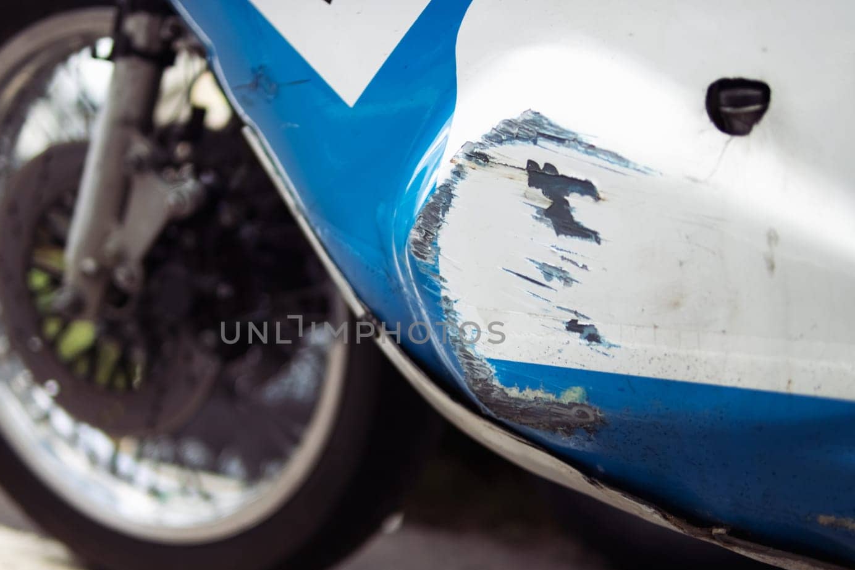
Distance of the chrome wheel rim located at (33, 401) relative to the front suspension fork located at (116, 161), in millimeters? 272 mm.
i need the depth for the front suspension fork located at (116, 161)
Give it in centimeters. 126.7 cm.
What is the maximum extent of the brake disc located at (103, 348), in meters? 0.261 m.
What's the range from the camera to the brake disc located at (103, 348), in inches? 55.6 in.
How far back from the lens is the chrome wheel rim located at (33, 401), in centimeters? 141.0 cm.
